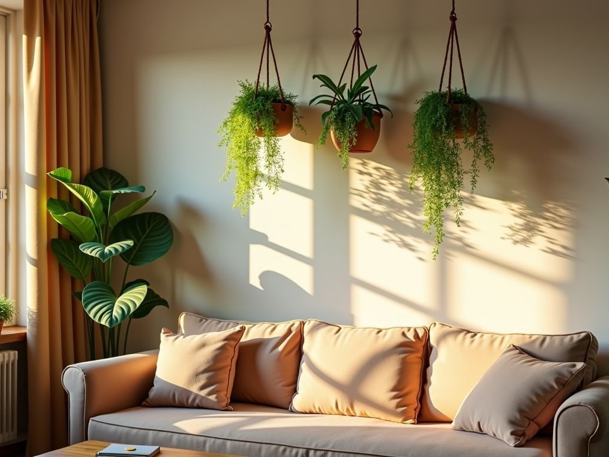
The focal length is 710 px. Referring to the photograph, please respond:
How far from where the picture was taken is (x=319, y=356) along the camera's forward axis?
3.55 m

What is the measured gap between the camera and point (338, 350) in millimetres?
3502

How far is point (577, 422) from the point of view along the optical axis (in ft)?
8.28

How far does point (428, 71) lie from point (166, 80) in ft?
5.55

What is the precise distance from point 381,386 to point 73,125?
2422 mm

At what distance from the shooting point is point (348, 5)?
154 inches

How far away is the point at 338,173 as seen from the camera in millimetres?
3910

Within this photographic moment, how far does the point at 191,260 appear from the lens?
14.2 feet

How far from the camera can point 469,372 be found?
3.21 metres

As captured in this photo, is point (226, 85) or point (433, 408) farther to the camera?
point (226, 85)

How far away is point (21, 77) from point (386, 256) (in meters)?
2.43

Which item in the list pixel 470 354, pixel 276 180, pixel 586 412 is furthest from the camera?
pixel 276 180

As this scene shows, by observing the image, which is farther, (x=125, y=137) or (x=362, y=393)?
(x=125, y=137)

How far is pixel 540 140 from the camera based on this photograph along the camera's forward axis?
3.42m

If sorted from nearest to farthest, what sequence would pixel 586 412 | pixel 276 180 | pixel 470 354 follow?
pixel 586 412, pixel 470 354, pixel 276 180

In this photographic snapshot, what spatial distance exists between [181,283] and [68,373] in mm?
1040

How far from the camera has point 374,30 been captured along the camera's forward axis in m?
3.82

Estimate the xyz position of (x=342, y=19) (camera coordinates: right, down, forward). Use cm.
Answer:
(21, -116, 391)

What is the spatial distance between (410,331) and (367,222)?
0.68 m

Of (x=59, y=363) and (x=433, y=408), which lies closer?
(x=433, y=408)

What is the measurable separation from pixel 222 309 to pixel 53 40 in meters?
1.87

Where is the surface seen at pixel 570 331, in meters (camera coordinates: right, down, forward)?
(1.27, 0.49, 3.34)

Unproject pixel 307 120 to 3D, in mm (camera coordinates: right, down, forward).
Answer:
(19, -607, 3981)
